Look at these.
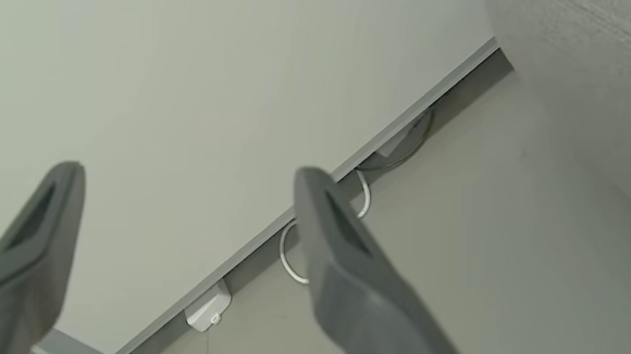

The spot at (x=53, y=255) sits 8 cm from the camera.
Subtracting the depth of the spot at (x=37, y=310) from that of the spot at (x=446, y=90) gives 76 cm.
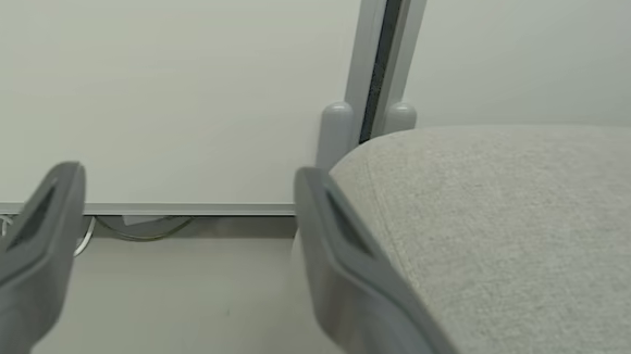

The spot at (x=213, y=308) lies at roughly 70 cm from the camera.
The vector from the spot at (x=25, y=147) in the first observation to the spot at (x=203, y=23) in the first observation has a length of 33 cm.
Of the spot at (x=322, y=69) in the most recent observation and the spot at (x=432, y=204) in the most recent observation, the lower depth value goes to the spot at (x=432, y=204) in the most recent observation.
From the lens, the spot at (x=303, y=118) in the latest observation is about 71 cm away.
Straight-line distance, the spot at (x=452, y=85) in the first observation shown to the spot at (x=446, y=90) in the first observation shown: 9 cm.
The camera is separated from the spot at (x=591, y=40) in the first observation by 33 cm.
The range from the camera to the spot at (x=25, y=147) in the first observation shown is 74 cm.
